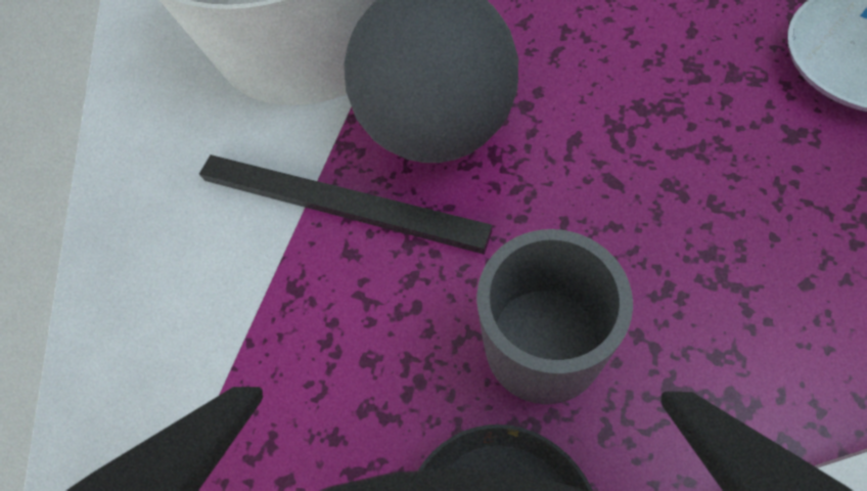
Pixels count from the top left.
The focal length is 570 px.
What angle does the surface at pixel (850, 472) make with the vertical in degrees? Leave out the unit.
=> 90
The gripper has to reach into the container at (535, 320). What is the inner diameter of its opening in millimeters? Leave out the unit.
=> 36
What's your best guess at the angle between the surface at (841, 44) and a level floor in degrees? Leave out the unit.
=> 0
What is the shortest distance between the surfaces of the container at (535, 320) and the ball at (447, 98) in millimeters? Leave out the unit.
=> 50
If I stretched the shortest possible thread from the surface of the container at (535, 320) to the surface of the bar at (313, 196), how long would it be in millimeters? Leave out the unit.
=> 21
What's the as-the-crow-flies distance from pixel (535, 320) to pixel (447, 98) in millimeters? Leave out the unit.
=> 82
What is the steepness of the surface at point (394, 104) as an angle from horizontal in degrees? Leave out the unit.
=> 63
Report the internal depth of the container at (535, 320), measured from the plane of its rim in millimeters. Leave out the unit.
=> 40
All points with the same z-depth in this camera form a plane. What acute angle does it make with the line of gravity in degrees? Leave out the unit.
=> 63
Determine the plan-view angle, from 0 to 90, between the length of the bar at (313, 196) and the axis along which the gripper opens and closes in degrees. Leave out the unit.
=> 18
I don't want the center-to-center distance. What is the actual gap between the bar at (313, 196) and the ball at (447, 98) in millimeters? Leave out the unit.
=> 17
